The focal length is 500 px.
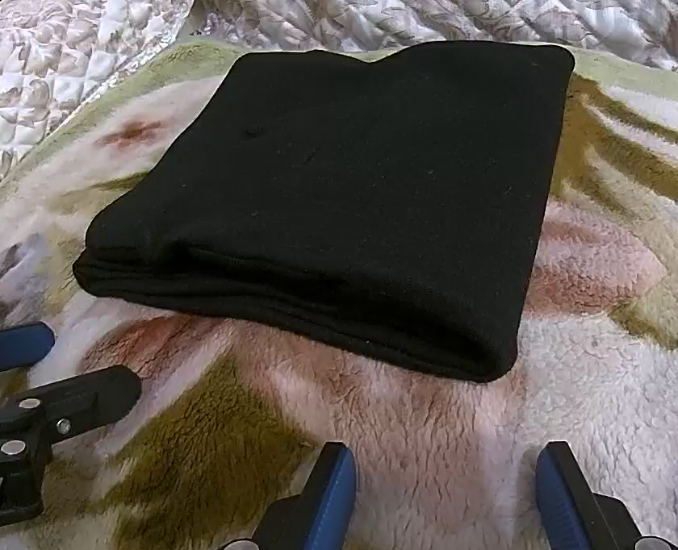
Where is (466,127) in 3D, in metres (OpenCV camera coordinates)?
(0.046, -0.057, 0.177)

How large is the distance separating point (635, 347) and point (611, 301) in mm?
19

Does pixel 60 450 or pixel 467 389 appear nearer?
pixel 467 389

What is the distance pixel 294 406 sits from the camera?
0.442ft

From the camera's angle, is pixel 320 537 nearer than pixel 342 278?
Yes

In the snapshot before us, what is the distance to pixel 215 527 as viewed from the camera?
11.1cm

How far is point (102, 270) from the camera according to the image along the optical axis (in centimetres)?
21.7

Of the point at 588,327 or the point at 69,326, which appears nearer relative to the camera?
the point at 588,327

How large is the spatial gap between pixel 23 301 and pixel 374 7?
1.177 feet

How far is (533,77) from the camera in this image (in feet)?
0.656

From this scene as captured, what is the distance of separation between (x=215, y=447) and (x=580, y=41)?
0.379 meters

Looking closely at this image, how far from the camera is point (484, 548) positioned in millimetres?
94

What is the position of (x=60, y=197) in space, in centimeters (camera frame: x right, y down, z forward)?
(-19.2, -5.6, 29.8)

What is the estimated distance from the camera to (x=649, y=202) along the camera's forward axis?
173 millimetres

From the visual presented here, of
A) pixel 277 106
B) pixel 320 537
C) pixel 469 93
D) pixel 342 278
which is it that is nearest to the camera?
pixel 320 537

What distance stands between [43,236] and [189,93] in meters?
0.184

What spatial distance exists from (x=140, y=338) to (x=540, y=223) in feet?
0.502

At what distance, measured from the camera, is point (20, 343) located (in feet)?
0.625

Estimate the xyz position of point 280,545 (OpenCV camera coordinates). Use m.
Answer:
(-0.012, 0.046, 0.077)

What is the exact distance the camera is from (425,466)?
115 mm

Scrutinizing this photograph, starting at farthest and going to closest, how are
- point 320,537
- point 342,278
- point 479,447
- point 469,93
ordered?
1. point 469,93
2. point 342,278
3. point 479,447
4. point 320,537

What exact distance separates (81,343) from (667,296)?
0.230 meters

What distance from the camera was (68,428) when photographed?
0.431 feet
